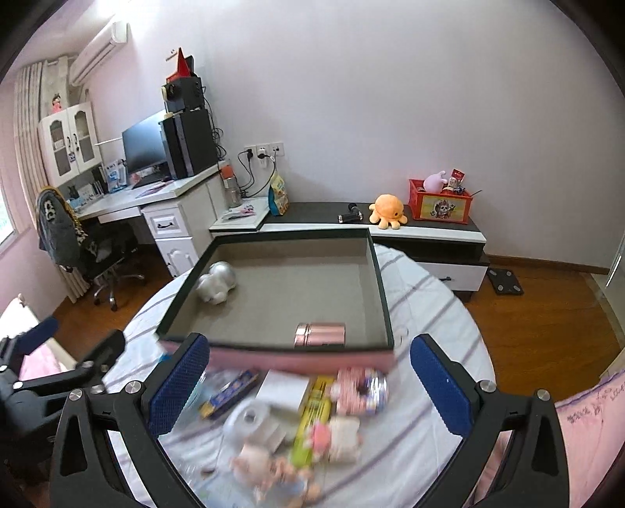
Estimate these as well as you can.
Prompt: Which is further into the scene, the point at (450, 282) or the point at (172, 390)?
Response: the point at (450, 282)

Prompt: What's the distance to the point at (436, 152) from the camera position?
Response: roughly 110.7 cm

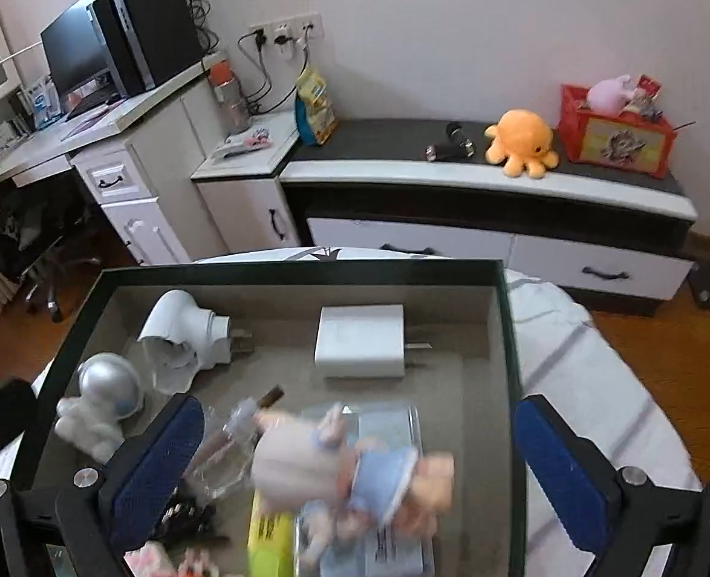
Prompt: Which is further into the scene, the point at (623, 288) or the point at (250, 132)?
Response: the point at (250, 132)

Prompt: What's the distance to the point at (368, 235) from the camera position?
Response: roughly 107.6 cm

